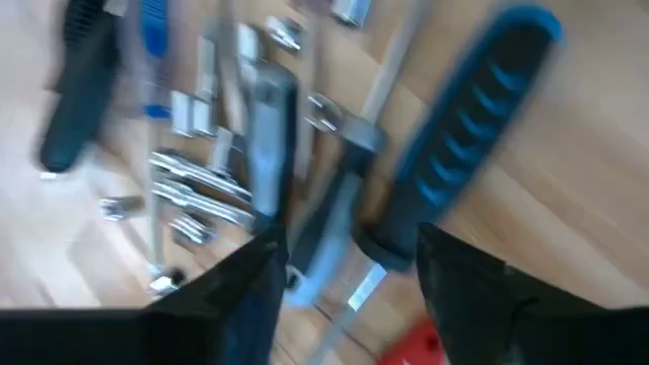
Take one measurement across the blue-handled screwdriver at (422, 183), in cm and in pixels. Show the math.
True size ≈ 2.9 cm
Edges: (398, 167), (452, 203)
Size in pixels = √((452 - 398)² + (203 - 167)²) = 65 px
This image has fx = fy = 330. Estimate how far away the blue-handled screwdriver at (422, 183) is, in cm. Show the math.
Distance = focal length · true size / size in pixels = 330 · 2.9 / 65 = 14.7 cm
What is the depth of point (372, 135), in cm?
16.1
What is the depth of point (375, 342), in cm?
18.2
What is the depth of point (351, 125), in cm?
16.8
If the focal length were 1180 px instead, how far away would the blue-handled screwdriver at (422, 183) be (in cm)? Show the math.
Distance = focal length · true size / size in pixels = 1180 · 2.9 / 65 = 52.6 cm
